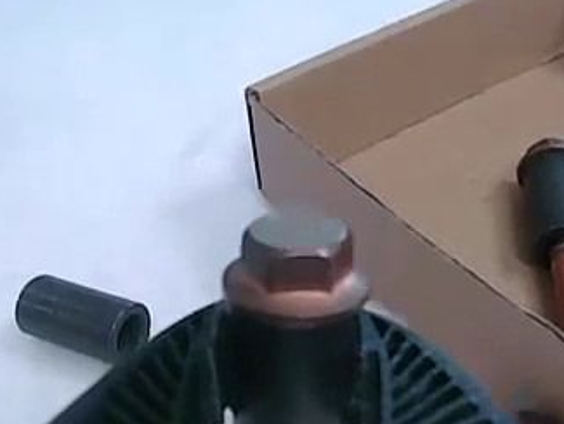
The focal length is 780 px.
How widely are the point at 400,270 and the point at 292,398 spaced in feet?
0.33

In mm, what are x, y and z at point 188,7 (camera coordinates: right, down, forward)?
(-51, -111, 431)

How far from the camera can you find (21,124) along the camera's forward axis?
341 millimetres

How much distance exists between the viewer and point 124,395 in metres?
0.10

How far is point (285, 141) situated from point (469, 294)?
0.08 meters

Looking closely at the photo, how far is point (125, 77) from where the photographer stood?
0.37 m

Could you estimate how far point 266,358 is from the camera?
0.11 meters

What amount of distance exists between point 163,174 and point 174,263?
0.05 meters

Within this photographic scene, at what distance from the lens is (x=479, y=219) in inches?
10.11

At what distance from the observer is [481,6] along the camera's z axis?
28.6 centimetres

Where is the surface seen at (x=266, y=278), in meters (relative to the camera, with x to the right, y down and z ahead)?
(-0.002, 0.009, 0.110)

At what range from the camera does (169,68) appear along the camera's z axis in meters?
0.37

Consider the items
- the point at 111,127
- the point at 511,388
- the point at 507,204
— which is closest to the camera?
the point at 511,388

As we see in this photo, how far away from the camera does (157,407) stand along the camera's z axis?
10.2cm

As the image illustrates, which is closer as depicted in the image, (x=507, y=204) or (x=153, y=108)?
(x=507, y=204)

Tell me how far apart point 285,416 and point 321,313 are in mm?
18

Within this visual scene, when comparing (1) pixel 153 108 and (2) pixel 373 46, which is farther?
(1) pixel 153 108

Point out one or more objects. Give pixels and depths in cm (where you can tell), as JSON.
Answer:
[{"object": "cardboard box", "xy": [436, 256]}, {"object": "loose black sleeve", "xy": [80, 315], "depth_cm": 21.7}]
